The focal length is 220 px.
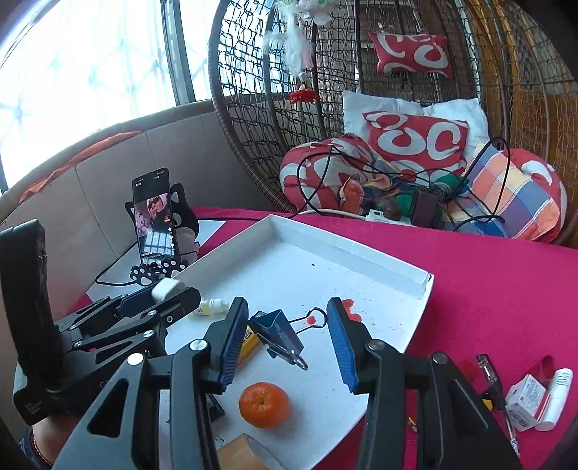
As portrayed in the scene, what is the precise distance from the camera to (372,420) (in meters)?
0.042

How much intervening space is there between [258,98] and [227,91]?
13.3 centimetres

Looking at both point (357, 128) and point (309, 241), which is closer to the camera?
point (309, 241)

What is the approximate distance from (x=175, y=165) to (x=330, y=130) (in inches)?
20.74

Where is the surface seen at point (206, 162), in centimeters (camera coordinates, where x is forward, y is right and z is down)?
(59.9, -23.8, -24.2)

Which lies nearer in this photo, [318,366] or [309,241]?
[318,366]

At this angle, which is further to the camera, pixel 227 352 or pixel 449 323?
pixel 449 323

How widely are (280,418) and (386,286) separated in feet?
0.599

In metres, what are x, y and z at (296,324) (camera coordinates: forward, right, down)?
(0.226, 0.010, 0.086)

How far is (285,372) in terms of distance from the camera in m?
0.183

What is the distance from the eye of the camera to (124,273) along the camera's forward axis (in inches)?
13.66

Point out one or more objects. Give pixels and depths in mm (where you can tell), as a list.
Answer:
- small box [527, 401]
- blue binder clip [278, 334]: 106 mm
- white tube [556, 398]
- orange mandarin [264, 405]: 135 mm
- pen [495, 391]

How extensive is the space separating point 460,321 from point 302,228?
23.9 centimetres

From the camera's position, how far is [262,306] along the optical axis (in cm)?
25.3

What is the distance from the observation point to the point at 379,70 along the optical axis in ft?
1.990

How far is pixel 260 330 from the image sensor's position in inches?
4.49

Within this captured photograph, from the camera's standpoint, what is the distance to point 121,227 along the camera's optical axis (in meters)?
0.398

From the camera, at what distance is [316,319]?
0.227 meters
